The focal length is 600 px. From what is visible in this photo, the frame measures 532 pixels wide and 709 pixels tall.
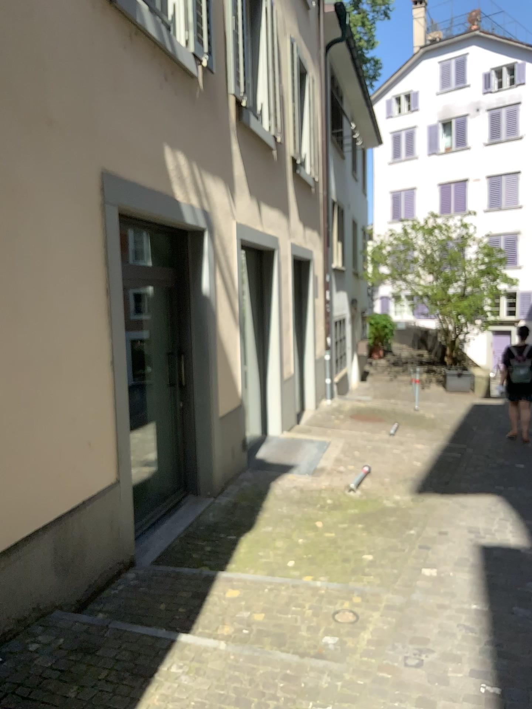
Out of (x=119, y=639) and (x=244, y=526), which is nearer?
(x=119, y=639)

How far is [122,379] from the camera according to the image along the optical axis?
3916 mm

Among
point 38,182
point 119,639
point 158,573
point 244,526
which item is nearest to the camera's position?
point 119,639

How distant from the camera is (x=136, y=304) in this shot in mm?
4770

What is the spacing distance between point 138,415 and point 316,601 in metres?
2.20

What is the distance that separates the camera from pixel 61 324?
10.6ft

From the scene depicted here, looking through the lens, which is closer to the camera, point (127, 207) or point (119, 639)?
point (119, 639)

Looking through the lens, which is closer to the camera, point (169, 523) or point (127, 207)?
point (127, 207)

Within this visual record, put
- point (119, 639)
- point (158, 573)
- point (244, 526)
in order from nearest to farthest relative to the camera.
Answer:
point (119, 639)
point (158, 573)
point (244, 526)

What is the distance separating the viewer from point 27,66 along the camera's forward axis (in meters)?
2.94

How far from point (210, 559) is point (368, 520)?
1441 millimetres

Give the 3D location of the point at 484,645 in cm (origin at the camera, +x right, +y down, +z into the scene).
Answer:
(104, 140, 286)

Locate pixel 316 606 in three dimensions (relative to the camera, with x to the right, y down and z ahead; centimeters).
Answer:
(27, 140, 330)

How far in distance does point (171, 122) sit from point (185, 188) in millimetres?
524

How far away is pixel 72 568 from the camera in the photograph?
3250 millimetres

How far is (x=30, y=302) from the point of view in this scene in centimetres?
296

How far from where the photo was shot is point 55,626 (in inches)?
115

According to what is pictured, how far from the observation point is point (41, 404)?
3.05m

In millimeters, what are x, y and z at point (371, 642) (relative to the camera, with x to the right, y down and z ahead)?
(506, 1409, 2900)

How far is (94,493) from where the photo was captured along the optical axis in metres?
3.51

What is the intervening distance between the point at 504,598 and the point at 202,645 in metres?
1.73

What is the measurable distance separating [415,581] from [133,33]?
4009 mm

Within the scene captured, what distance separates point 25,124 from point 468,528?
405cm
